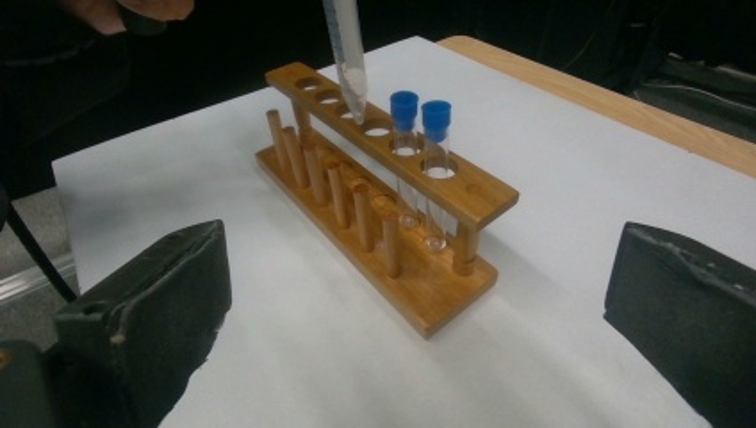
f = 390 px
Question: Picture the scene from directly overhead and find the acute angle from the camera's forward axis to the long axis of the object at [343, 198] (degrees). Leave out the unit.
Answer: 35

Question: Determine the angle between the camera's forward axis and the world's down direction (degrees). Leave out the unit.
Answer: 45

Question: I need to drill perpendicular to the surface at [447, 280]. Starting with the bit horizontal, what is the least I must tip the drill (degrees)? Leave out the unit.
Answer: 88

